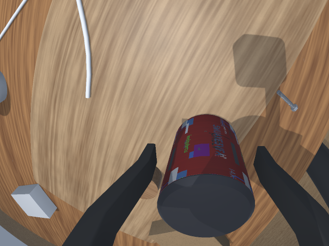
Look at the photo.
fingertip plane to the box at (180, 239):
44 mm
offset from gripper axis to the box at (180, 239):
Left 28 mm, then down 207 mm
